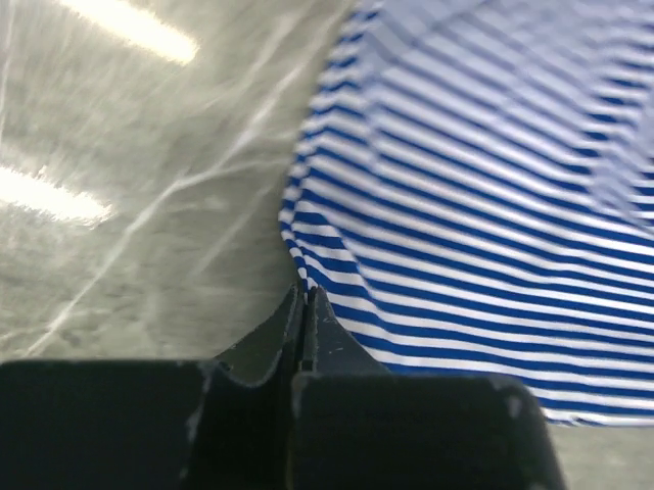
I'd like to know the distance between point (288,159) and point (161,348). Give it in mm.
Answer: Just about 98 millimetres.
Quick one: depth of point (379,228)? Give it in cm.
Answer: It's 19.0 centimetres away.
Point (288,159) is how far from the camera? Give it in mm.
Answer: I'd say 165 millimetres.
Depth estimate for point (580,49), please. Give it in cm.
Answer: Roughly 19.3 centimetres.
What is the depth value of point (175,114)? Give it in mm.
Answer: About 147 millimetres from the camera.
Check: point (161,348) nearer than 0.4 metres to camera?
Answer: yes
